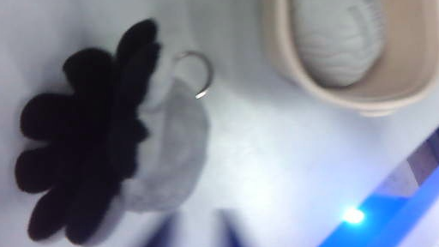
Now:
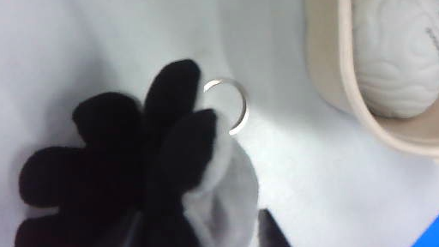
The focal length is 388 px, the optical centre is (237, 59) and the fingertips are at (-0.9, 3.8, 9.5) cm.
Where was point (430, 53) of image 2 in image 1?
[353, 26]
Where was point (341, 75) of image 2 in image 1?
[278, 40]
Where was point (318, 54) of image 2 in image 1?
[267, 31]
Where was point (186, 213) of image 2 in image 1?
[138, 118]
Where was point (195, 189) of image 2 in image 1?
[145, 100]
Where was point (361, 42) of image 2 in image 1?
[298, 19]
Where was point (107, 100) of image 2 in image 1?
[89, 54]
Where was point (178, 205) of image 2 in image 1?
[133, 113]
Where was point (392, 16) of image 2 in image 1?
out of view
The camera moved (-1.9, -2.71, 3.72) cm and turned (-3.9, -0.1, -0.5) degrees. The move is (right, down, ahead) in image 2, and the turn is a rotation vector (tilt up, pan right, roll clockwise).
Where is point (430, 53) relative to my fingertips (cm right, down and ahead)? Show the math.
In image 1: (353, 26)
Lens distortion: small
Without the rotation = (353, 26) rotated by (3.9, 0.1, 0.5) degrees = (355, 0)
Parallax in x = 355 - 430 = -75 px
Pixels from centre = 355 - 237 = 118 px
Depth = (focal length * move right - pixels from centre * move ahead) / parallax = (388 * (-1.9) - 118 * 3.72) / (-75) = (-737.2 - 438.96) / (-75) = -1176.16 / (-75) = 15.7 cm
Right of the camera = (x - centre x) * depth / focal length = (430 - 237) * 15.7 / 388 = 7.8 cm
Down from the camera = (y - centre y) * depth / focal length = (53 - 59) * 15.7 / 388 = -0.2 cm
From the fingertips = (right, down, depth) - fingertips = (7.8, -0.2, 15.7) - (-0.9, 3.8, 9.5) = (8.7, -4.0, 6.2) cm
Between the fingers? no
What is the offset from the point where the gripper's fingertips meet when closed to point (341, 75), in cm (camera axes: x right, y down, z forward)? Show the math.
In image 1: (278, 40)
Lens distortion: small
Without the rotation = (278, 40) rotated by (3.9, 0.1, 0.5) degrees = (279, 14)
Parallax in x = 279 - 341 = -62 px
Pixels from centre = 279 - 237 = 42 px
Depth = (focal length * move right - pixels from centre * move ahead) / parallax = (388 * (-1.9) - 42 * 3.72) / (-62) = (-737.2 - 156.24) / (-62) = -893.44 / (-62) = 14.4 cm
Right of the camera = (x - centre x) * depth / focal length = (341 - 237) * 14.4 / 388 = 3.9 cm
Down from the camera = (y - centre y) * depth / focal length = (75 - 59) * 14.4 / 388 = 0.6 cm
From the fingertips = (right, down, depth) - fingertips = (3.9, 0.6, 14.4) - (-0.9, 3.8, 9.5) = (4.8, -3.2, 4.9) cm
Between the fingers? no
